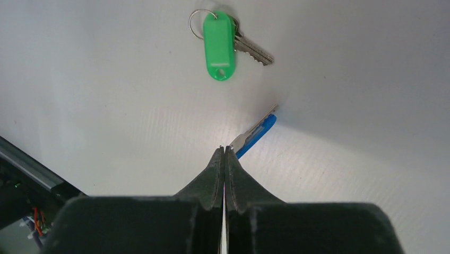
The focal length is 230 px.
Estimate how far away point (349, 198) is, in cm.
16.4
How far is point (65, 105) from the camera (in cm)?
27.6
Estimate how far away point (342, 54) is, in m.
0.139
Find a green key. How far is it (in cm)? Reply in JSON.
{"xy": [219, 30], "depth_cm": 15.9}
